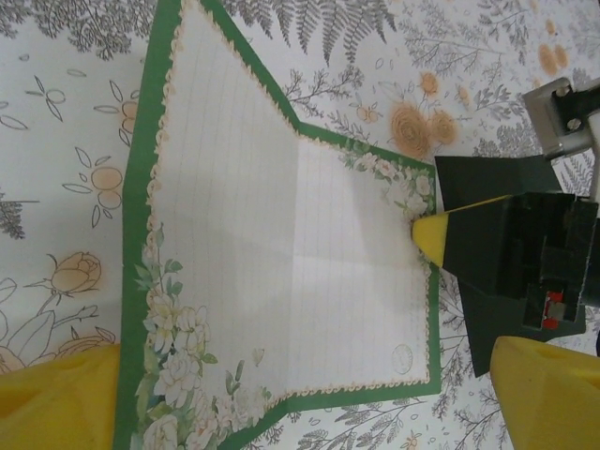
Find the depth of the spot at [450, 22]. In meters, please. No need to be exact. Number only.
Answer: 0.34
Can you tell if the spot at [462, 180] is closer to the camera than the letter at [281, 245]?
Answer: no
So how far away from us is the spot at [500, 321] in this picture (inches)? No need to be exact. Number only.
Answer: 12
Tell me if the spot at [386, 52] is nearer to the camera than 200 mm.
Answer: no
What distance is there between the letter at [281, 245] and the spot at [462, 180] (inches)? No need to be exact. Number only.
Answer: 7
